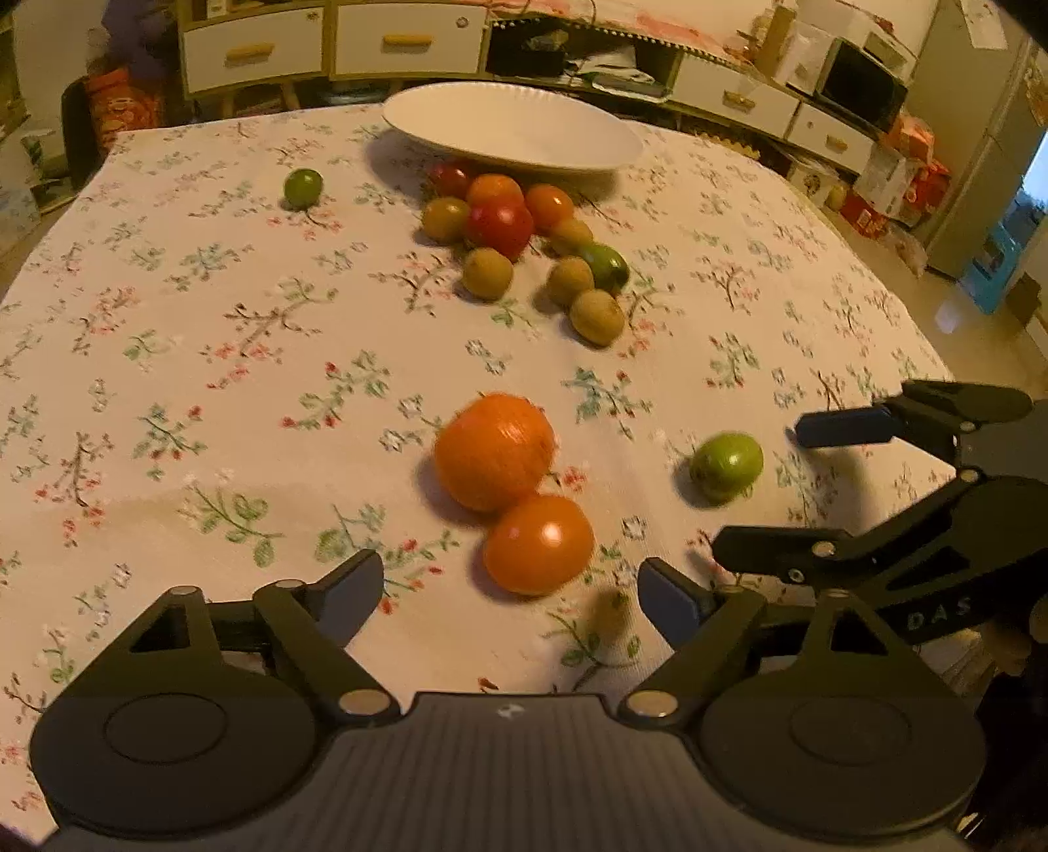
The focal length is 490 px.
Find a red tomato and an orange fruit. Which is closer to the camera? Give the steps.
Red tomato: pixel (500, 223), depth ≈ 24.5 cm
Orange fruit: pixel (492, 453), depth ≈ 15.9 cm
Depths: 15.9 < 24.5
Closer to the camera: orange fruit
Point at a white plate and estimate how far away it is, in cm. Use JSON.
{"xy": [496, 122], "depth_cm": 37.1}
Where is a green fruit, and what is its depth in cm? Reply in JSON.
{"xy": [726, 465], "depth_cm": 18.2}
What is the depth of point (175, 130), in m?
0.336
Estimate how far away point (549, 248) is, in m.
0.282
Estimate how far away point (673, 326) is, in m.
0.254
